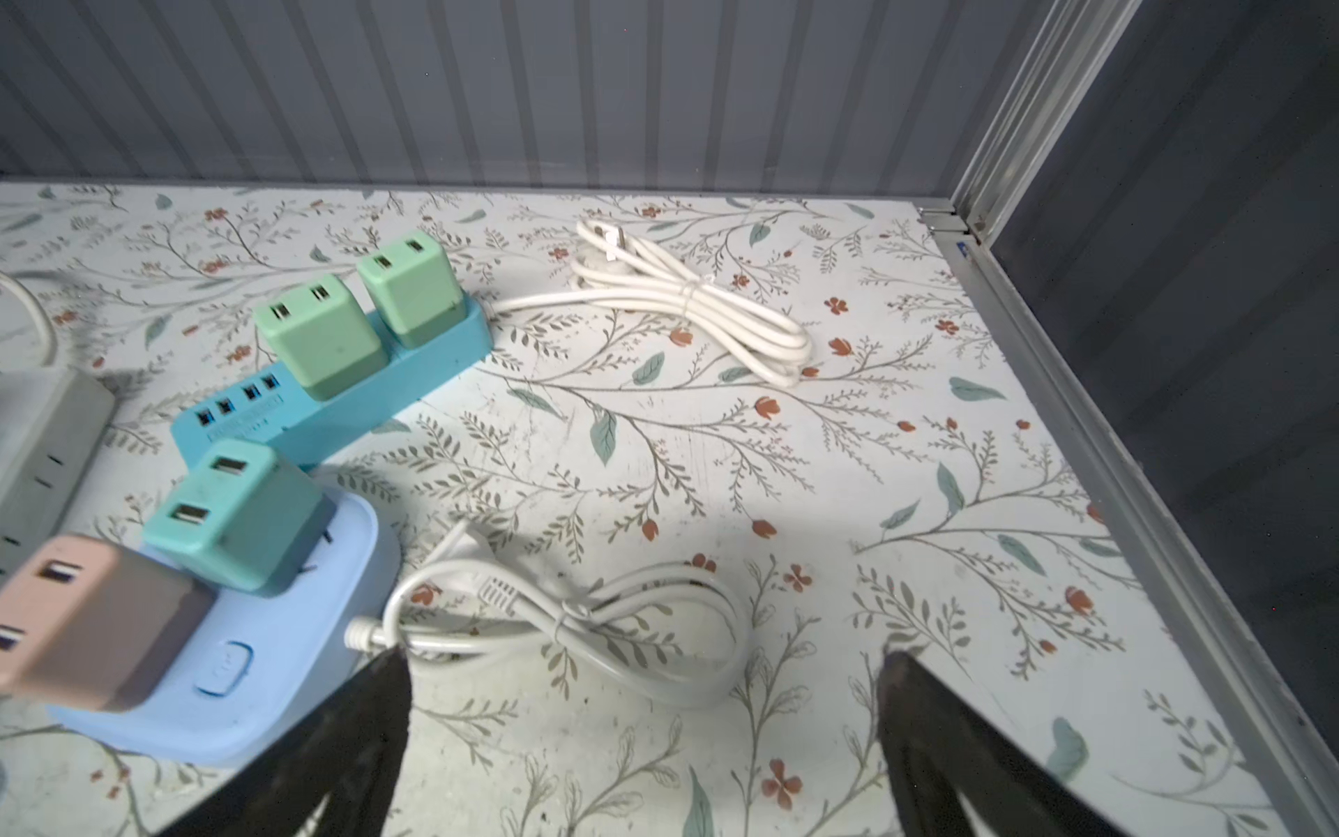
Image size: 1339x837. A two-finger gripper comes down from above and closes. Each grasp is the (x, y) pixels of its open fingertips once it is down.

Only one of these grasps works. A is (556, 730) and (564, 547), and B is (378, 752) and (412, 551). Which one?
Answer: A

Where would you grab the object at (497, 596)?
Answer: [[577, 708], [589, 559]]

